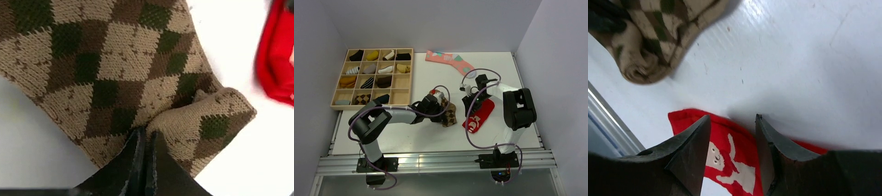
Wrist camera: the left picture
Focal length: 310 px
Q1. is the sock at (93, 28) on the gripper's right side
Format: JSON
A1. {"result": false}

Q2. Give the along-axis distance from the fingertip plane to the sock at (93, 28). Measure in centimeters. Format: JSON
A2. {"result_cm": 1.4}

